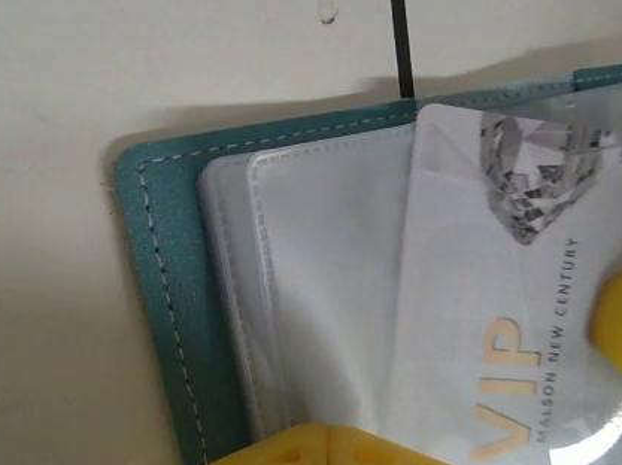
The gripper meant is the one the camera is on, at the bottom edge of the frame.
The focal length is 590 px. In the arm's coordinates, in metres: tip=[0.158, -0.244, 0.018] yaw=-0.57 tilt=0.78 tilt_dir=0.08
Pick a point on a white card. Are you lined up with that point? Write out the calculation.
White card: at (509, 285)
Where the gripper would land if it went straight down: (280, 437)
Offset right in the image ≈ 0.037 m
Offset up in the image ≈ 0.026 m
Image right, in the arm's axes = (cos(yaw), sin(yaw)) = (cos(-0.57), sin(-0.57)) = (0.842, -0.540)
Image up, in the arm's axes = (-sin(yaw), cos(yaw)) = (0.540, 0.842)
Move = offset right × image right + offset up × image up = 0.037 × (0.842, -0.540) + 0.026 × (0.540, 0.842) = (0.045, 0.002) m
Goal = tip + move = (0.158, -0.244) + (0.045, 0.002) = (0.203, -0.242) m
Distance to move = √(0.045² + 0.002²) = 0.045 m
Lined up (within 0.02 m)? 0.045 ≥ 0.02, so no
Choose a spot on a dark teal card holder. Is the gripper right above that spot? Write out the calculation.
Dark teal card holder: at (154, 313)
Where the gripper would land if it went straight down: (280, 437)
Offset right in the image ≈ -0.023 m
Offset up in the image ≈ 0.023 m
Image right, in the arm's axes = (cos(yaw), sin(yaw)) = (cos(-0.57), sin(-0.57)) = (0.842, -0.540)
Image up, in the arm's axes = (-sin(yaw), cos(yaw)) = (0.540, 0.842)
Move = offset right × image right + offset up × image up = -0.023 × (0.842, -0.540) + 0.023 × (0.540, 0.842) = (-0.007, 0.032) m
Goal = tip + move = (0.158, -0.244) + (-0.007, 0.032) = (0.151, -0.212) m
Distance to move = √((-0.007)² + 0.032²) = 0.033 m
Lined up (within 0.02 m)? 0.033 ≥ 0.02, so no
